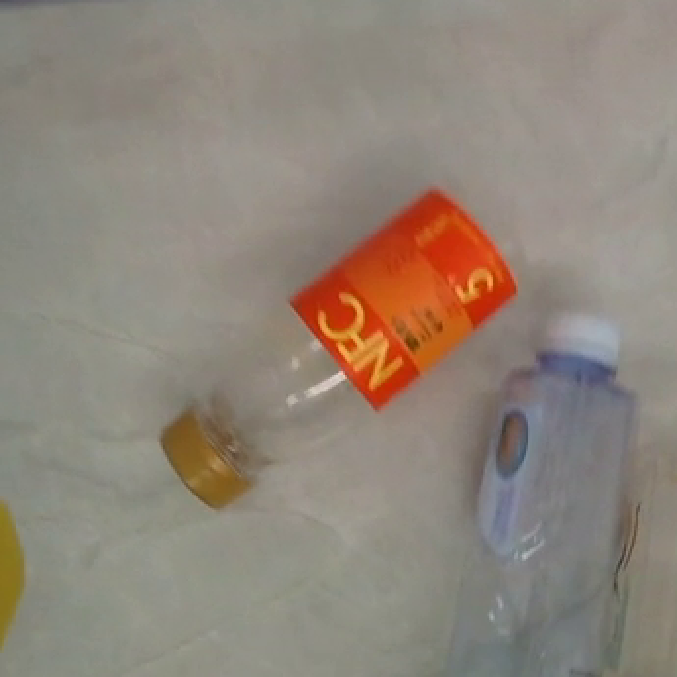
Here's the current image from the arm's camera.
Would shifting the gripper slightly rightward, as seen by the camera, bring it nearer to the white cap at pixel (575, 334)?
Yes.

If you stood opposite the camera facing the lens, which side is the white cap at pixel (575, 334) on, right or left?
Left.

